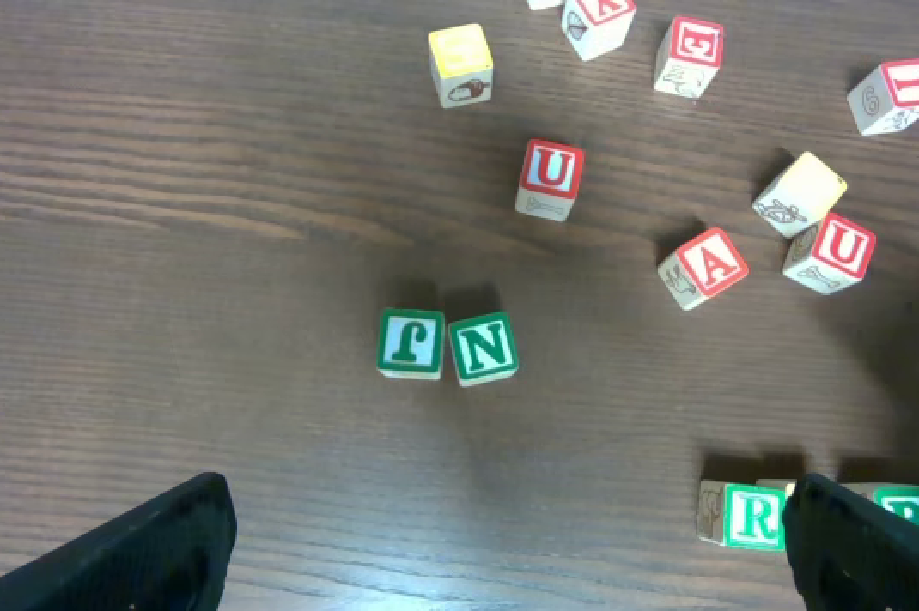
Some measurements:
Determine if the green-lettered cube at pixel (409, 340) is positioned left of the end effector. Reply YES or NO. YES
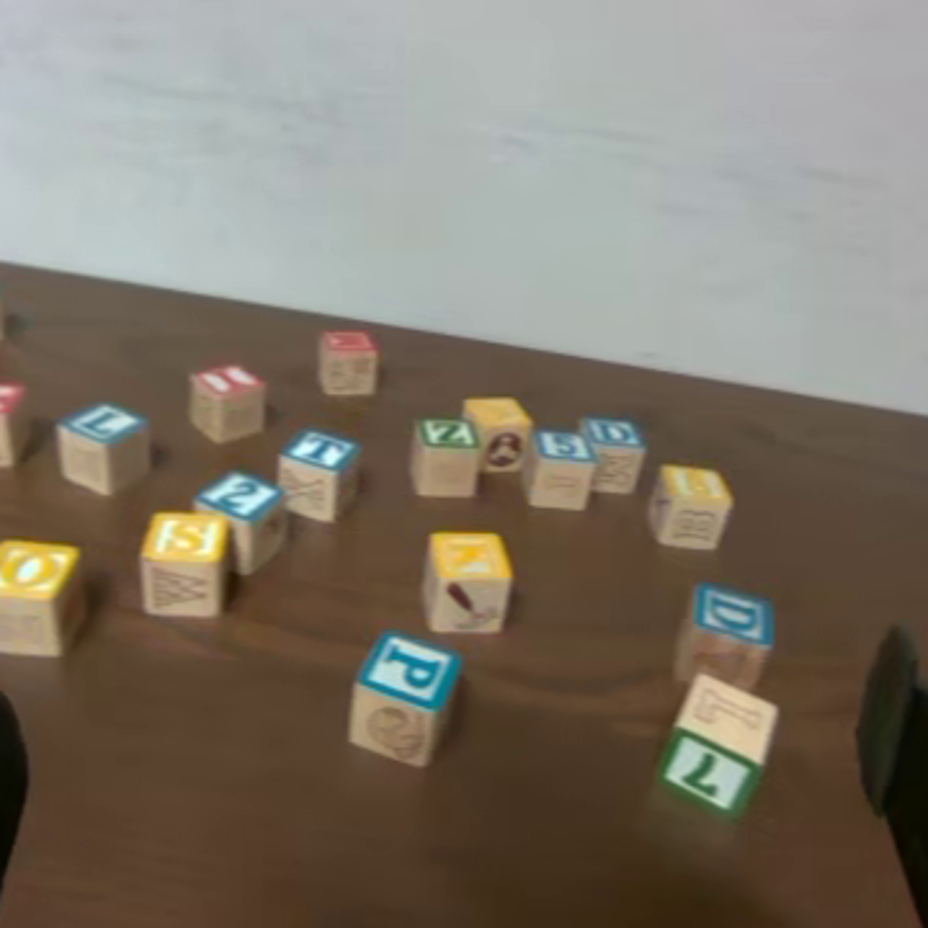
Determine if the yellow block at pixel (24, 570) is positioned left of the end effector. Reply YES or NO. YES
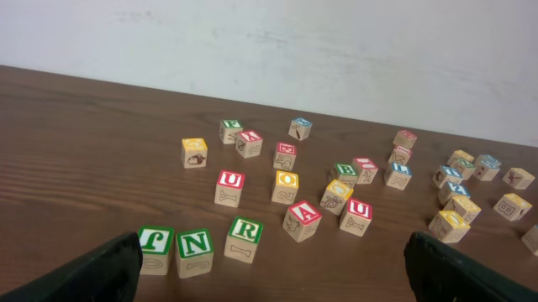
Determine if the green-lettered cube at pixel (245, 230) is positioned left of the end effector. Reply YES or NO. YES
